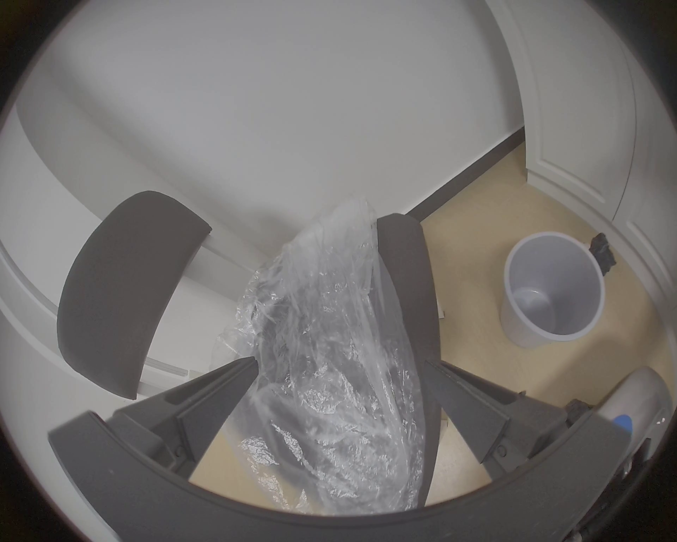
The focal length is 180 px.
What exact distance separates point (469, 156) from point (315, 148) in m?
0.668

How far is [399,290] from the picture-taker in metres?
0.207

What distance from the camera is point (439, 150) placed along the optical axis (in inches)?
22.28

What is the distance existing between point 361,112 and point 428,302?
22.46 inches

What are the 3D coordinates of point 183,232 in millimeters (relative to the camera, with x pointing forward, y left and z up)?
(298, 311, 81)

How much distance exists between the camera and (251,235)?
609 millimetres

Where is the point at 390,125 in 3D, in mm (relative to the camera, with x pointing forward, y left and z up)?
(478, -172, 472)

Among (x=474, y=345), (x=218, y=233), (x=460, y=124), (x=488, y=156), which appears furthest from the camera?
(x=488, y=156)

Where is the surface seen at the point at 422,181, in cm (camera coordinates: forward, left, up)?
(64.5, -34.3, 36.2)

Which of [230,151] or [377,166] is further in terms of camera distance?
[377,166]

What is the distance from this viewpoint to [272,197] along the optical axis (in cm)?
54.5

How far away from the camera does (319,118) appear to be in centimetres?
42.6

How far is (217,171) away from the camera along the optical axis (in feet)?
1.439

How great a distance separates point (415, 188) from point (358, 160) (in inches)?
10.72

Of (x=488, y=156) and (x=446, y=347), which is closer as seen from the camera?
(x=446, y=347)

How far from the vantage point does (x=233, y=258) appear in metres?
0.402

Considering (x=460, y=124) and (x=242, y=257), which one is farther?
(x=460, y=124)

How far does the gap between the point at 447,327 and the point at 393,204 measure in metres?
0.495

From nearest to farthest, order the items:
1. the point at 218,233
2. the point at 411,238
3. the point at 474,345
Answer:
the point at 411,238, the point at 218,233, the point at 474,345

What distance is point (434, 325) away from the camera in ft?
0.552

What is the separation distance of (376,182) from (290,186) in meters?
0.302

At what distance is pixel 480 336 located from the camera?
0.439 metres

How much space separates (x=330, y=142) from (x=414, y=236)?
17.25 inches
